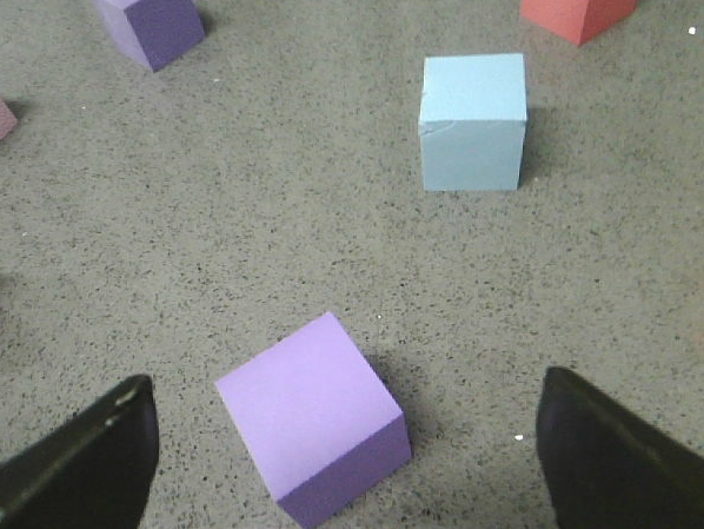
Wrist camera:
| far object the light purple cube located at column 313, row 417 vs the point at column 696, row 351 | the point at column 696, row 351 |
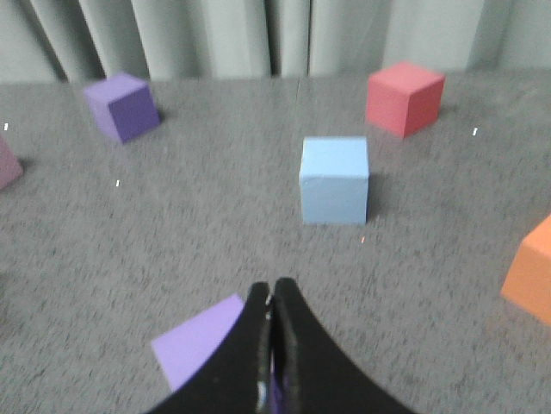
| far object the lilac cube located at column 202, row 349 vs the orange cube located at column 529, row 272 | the orange cube |
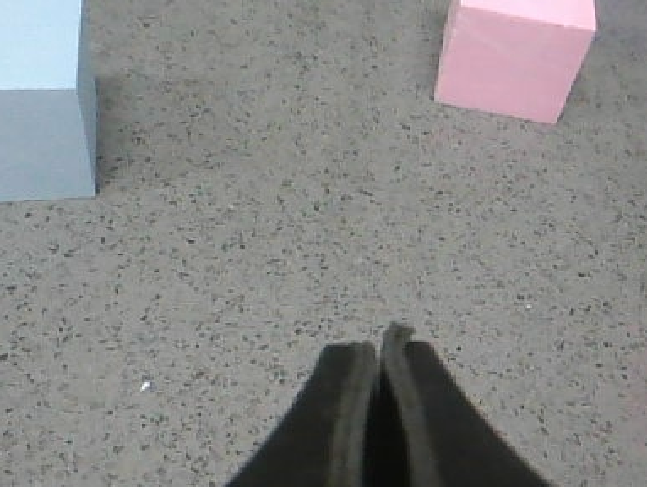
| far object the point at column 289, row 198 vs the point at column 617, row 401 | the point at column 289, row 198 |
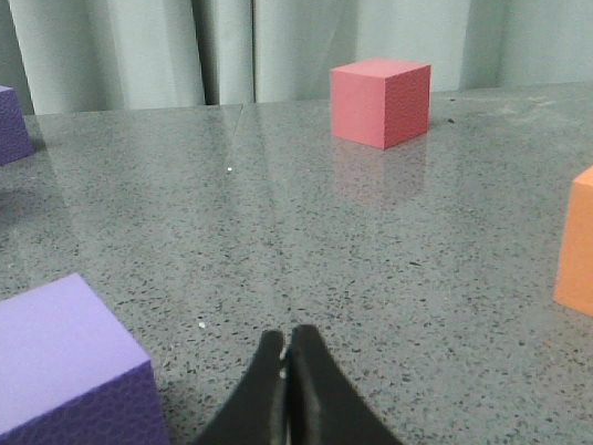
| far object the point at column 393, row 343 vs the point at column 137, row 100 | the point at column 137, row 100 |
